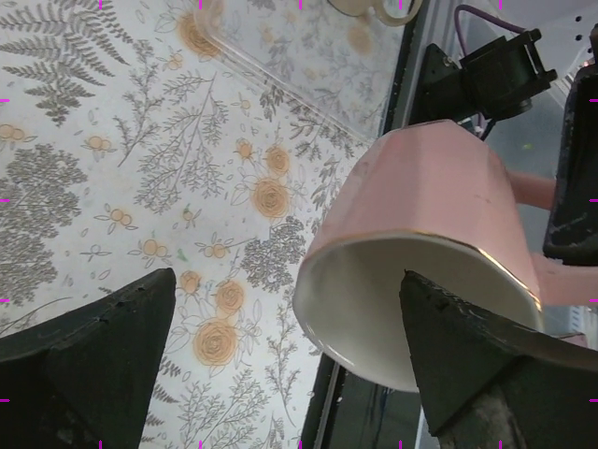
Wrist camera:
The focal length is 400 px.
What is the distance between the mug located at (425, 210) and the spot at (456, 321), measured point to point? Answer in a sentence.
It comes to 3.8 centimetres.
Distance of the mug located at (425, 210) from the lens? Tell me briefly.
Roughly 12.4 centimetres from the viewpoint.
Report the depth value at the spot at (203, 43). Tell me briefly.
About 39.0 centimetres.
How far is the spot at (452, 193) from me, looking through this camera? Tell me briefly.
About 13.1 centimetres from the camera.
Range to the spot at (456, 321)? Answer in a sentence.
The depth is 9.9 centimetres.
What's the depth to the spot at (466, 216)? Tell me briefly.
12.2 centimetres.
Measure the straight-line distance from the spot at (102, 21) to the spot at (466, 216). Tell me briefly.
Around 35.2 centimetres.
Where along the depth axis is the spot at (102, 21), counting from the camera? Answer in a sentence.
I'd say 33.9 centimetres.
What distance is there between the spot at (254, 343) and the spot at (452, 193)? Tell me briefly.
About 27.9 centimetres, straight-line.
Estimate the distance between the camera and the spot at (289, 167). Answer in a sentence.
Its depth is about 42.2 centimetres.
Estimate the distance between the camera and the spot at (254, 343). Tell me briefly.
About 36.7 centimetres.
